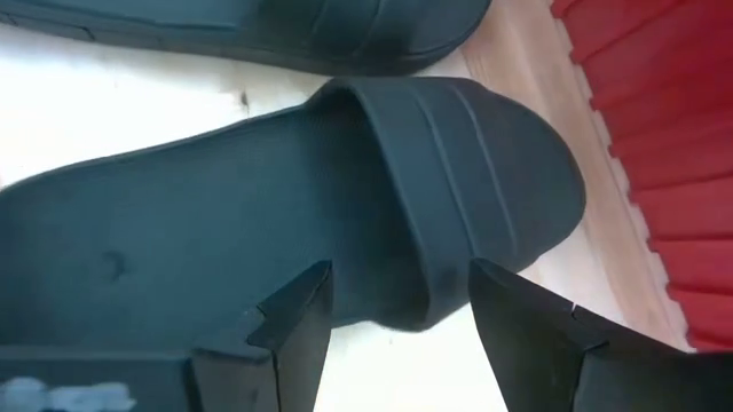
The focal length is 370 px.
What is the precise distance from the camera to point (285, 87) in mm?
175

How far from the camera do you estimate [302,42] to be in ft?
0.487

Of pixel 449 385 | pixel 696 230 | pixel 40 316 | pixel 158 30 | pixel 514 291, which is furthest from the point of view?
pixel 696 230

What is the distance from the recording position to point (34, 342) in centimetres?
10.9

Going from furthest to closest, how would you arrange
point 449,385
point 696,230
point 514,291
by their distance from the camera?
point 696,230
point 449,385
point 514,291

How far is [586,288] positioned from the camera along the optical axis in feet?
0.695

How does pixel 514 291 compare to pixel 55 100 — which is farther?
pixel 55 100

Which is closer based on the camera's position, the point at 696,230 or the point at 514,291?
the point at 514,291

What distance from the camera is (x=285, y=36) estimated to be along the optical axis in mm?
145

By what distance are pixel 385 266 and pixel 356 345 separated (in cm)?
5.0

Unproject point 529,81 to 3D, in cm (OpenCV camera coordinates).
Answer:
(9.6, -7.4, 21.8)

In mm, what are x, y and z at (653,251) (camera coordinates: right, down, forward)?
(176, 27, 227)

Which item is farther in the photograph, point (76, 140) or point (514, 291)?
point (76, 140)

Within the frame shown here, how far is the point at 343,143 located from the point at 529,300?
0.093m

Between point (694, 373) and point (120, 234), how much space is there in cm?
14.3

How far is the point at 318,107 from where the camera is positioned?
14.4 cm

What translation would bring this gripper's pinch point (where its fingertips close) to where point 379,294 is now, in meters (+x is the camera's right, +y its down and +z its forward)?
(-0.006, 0.015, 0.034)

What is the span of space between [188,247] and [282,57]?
0.090 meters

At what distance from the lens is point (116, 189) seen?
12.3 centimetres

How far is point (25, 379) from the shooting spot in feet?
0.118

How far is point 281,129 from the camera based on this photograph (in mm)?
144

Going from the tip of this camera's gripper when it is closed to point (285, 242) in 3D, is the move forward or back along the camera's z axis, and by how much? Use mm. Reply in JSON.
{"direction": "forward", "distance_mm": 31}

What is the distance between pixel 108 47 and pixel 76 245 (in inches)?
3.55

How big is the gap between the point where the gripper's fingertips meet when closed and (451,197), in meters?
0.033

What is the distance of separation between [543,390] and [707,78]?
0.189 meters

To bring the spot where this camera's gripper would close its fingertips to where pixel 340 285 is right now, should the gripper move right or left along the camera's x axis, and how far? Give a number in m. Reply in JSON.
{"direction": "left", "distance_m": 0.021}

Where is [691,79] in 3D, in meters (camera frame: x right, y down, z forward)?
(0.158, -0.062, 0.179)
